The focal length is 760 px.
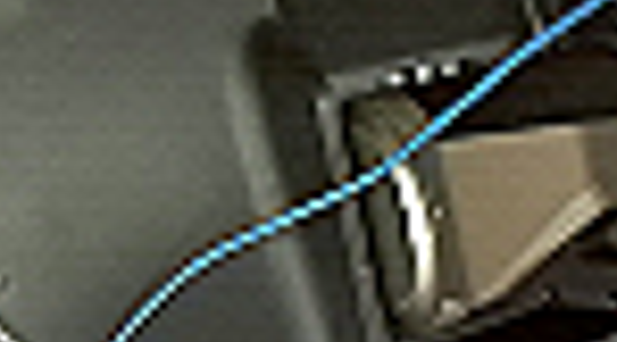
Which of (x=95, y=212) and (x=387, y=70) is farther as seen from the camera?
(x=387, y=70)

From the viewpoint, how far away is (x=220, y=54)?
1.326ft

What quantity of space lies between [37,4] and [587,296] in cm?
29.7

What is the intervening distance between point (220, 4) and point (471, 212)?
18.3cm

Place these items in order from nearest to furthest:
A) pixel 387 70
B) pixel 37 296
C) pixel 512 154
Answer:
pixel 512 154 → pixel 37 296 → pixel 387 70

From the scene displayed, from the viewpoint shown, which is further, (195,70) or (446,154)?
(195,70)

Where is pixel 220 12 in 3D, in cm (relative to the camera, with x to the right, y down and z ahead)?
(-4.8, -8.7, 40.8)

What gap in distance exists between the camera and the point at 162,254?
0.387 m

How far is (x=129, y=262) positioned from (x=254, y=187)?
7.3 cm

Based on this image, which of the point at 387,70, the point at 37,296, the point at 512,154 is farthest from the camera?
the point at 387,70

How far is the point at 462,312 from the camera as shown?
35.0 centimetres

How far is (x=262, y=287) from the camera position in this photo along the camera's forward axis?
394 millimetres

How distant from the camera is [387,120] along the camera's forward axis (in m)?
0.357

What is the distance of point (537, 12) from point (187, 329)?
0.298m

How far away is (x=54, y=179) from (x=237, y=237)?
10.0 cm

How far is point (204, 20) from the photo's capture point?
405 millimetres

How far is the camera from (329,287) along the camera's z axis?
395mm

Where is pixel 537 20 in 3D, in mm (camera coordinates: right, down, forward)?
(150, -99, 491)

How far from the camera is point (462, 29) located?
0.482m

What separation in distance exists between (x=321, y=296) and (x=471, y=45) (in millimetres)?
194

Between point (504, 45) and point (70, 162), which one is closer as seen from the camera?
point (70, 162)

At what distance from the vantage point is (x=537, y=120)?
11.54 inches

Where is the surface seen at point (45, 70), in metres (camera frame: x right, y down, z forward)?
(-0.135, -0.052, 0.385)
